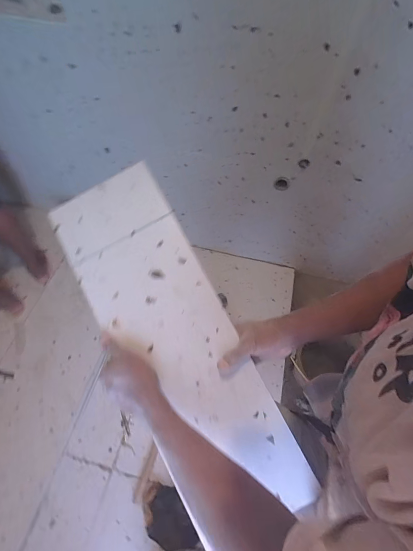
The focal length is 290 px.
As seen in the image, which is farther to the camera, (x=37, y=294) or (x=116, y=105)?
(x=37, y=294)

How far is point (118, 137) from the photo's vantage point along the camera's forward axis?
111.5 centimetres

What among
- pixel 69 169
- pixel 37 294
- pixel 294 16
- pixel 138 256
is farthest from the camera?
pixel 37 294

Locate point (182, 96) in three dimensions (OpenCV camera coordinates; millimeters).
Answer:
(-81, -597, 964)

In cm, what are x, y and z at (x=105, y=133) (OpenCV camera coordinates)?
(-38.4, -54.3, 109.5)

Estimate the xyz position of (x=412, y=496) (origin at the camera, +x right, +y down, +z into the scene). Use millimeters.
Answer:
(85, 91, 118)

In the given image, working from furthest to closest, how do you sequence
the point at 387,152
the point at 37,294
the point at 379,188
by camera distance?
the point at 37,294 → the point at 379,188 → the point at 387,152

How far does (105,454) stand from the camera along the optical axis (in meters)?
1.090

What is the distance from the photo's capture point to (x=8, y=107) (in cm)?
107.4

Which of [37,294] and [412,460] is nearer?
[412,460]

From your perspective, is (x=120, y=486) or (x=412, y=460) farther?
(x=120, y=486)

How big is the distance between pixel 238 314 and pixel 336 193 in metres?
0.683

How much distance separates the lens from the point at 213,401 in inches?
17.38

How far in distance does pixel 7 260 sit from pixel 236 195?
109.2 cm

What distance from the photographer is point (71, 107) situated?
1007 millimetres

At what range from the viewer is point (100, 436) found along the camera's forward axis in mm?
1116

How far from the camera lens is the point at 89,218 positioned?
488 millimetres

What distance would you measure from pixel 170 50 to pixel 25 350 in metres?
1.227

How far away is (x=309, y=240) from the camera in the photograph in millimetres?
1349

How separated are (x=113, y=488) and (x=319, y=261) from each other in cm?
132.1

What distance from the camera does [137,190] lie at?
0.490 m

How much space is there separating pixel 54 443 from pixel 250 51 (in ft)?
4.770

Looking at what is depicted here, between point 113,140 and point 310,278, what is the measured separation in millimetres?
1134
